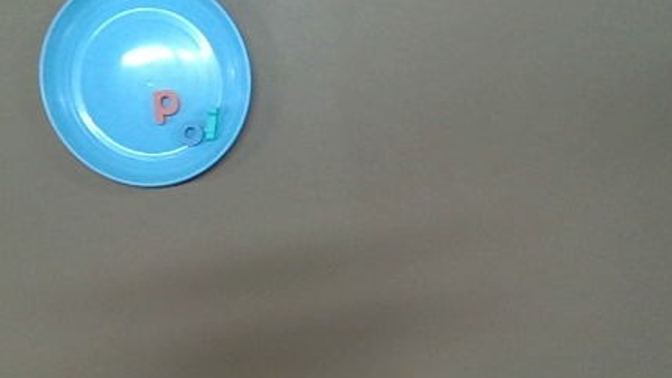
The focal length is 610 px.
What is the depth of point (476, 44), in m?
0.60
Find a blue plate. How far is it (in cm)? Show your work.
Pixel: (144, 71)
Endpoints: (39, 78), (249, 78)
Span in the image = 249 - 39 = 210 px
True span ≈ 19.8 cm
Depth = focal length × true span / span in the image = 610 × 19.8 / 210 = 57.5 cm
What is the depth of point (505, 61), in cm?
60.0
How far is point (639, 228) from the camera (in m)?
0.64
